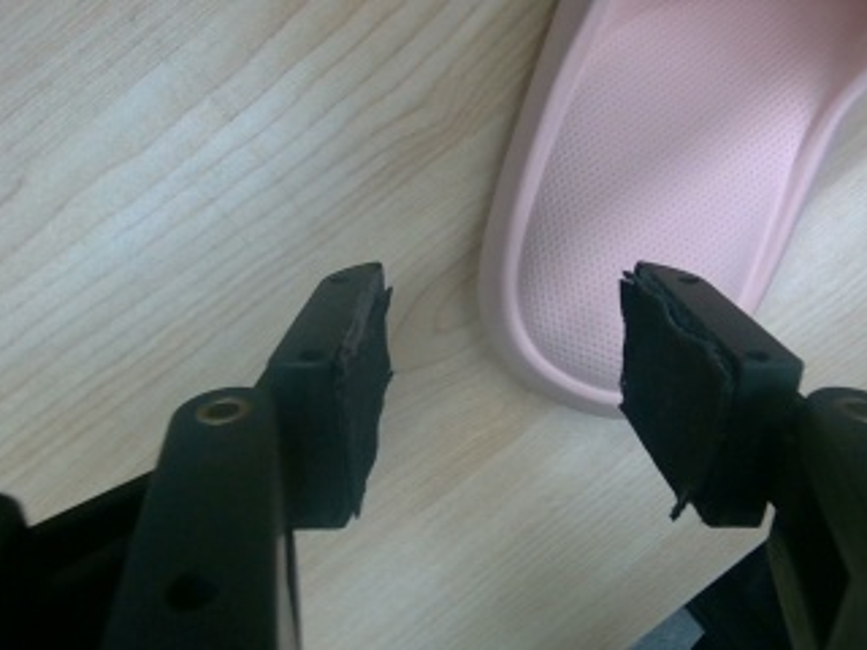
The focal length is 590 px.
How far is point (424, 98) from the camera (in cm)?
20.1
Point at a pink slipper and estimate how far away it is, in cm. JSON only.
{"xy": [694, 93], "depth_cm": 20.2}
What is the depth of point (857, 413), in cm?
7.3
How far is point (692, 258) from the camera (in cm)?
20.3
